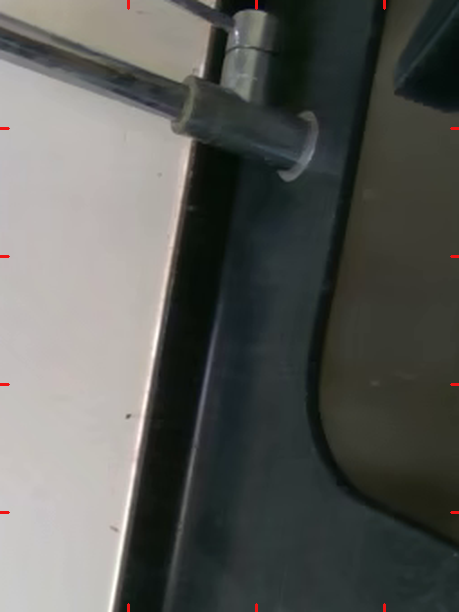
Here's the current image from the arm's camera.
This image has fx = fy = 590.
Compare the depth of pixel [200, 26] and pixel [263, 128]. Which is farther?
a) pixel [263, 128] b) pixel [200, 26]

b

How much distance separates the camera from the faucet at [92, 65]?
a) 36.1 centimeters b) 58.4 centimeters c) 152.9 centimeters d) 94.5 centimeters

a

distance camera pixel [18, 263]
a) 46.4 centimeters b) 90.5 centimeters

a

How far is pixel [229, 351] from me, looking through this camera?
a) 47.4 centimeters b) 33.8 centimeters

a

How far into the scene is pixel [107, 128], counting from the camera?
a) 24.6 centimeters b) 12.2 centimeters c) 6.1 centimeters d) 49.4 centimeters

d

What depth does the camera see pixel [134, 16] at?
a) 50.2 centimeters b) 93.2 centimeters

a

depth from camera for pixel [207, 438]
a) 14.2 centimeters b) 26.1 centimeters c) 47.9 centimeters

c

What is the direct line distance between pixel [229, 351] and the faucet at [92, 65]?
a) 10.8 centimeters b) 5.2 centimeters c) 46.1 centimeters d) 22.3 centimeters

d

